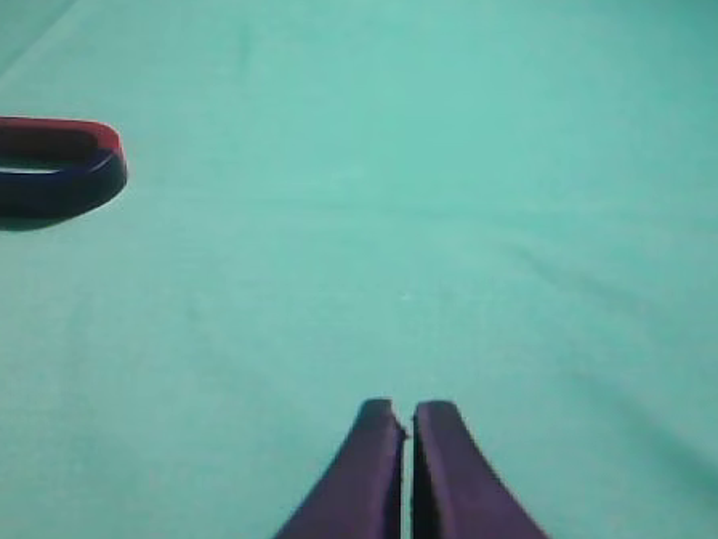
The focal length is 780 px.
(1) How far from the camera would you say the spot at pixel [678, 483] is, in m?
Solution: about 0.259 meters
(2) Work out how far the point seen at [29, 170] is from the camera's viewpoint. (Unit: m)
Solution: about 0.400 meters
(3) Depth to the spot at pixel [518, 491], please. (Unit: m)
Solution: about 0.261 meters
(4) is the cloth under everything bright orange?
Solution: No, it's green.
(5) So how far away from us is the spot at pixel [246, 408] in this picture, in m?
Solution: about 0.290 meters
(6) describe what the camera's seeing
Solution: A dark navy and red curved object sits at the left edge of a slightly wrinkled green cloth, with two dark gripper fingers at the bottom.
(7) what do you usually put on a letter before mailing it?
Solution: A postage stamp.
